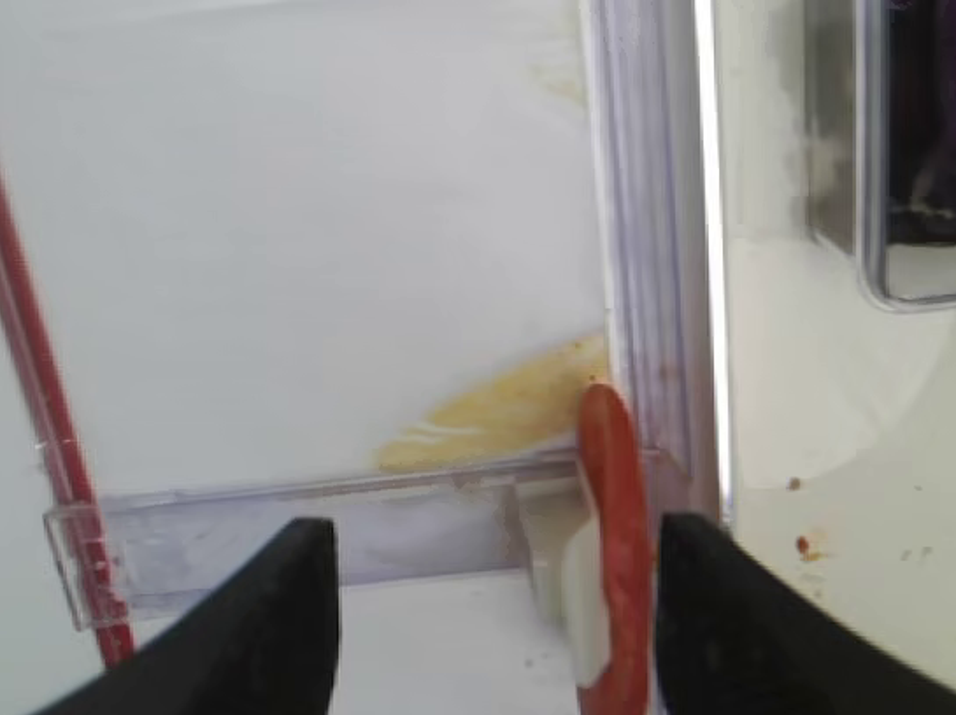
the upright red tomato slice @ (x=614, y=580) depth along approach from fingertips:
7.3 centimetres.
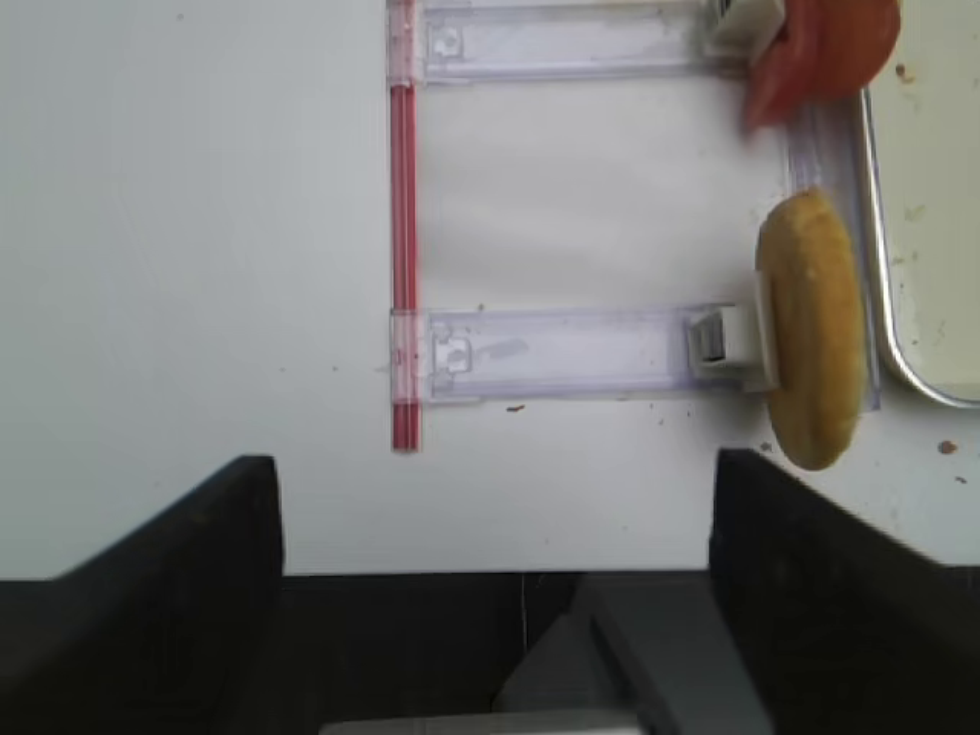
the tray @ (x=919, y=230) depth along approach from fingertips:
19.8 centimetres.
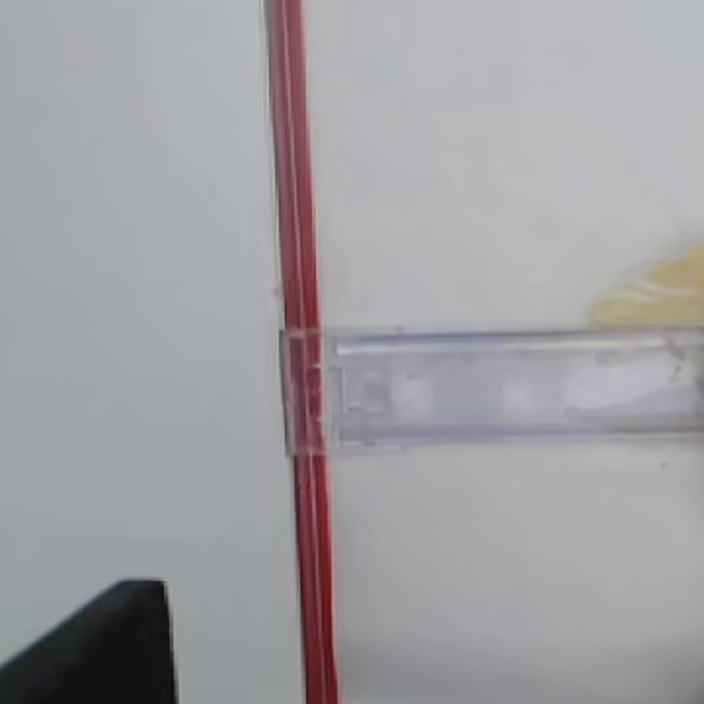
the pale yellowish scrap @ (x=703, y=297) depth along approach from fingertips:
17.7 centimetres.
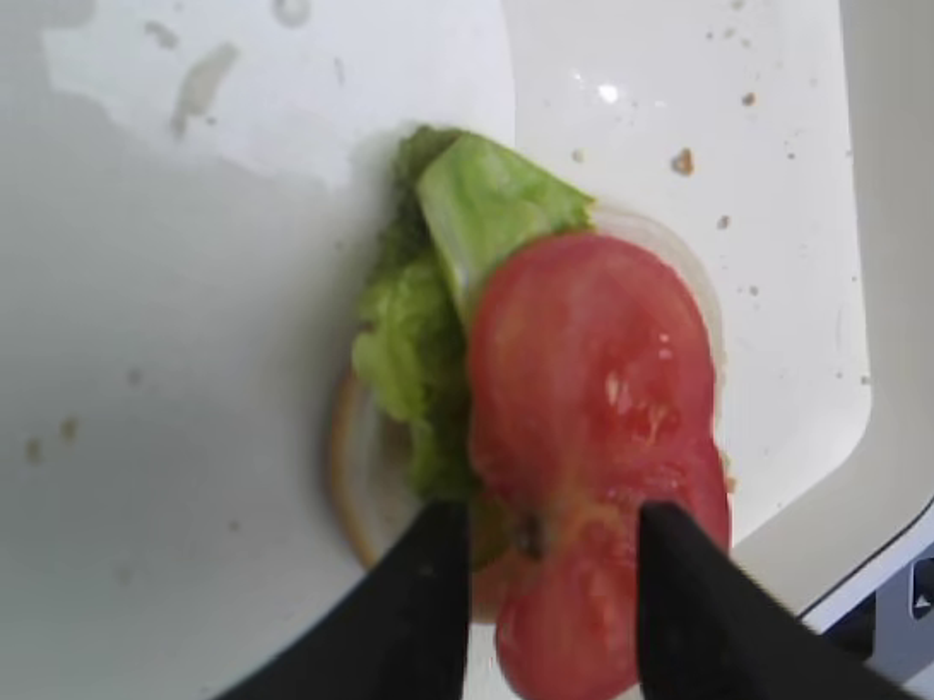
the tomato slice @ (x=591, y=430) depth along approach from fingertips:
1.5 centimetres.
